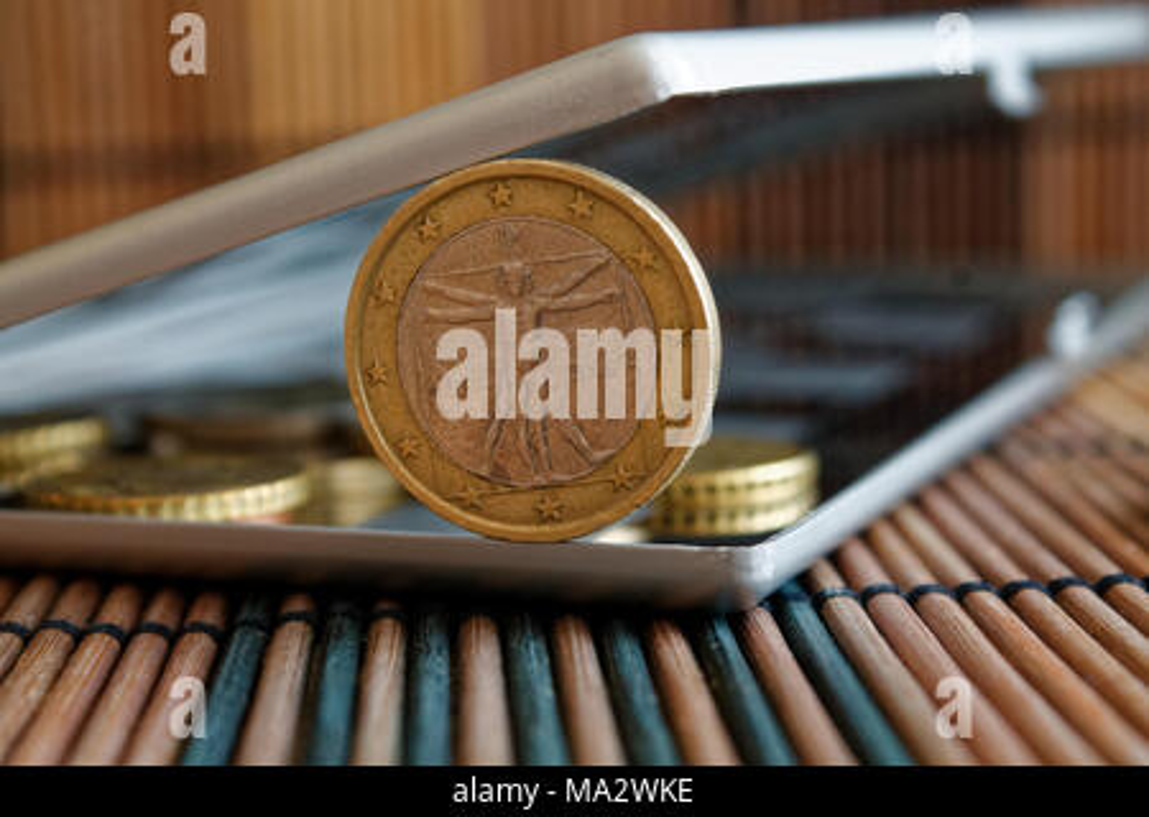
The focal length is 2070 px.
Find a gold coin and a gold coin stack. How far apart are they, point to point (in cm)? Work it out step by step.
Gold coin: at (527, 289), depth ≈ 13.1 cm
Gold coin stack: at (177, 488), depth ≈ 14.7 cm
Offset in the image plane ≈ 2.9 cm
Depth offset = 14.7 − 13.1 = 1.6 cm
Straight-line distance = √(offset in the image plane² + depth offset²) = √(2.9² + 1.6²) = 3.3 cm
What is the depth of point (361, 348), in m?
0.135
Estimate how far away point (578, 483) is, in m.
0.132
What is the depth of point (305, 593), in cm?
14.0
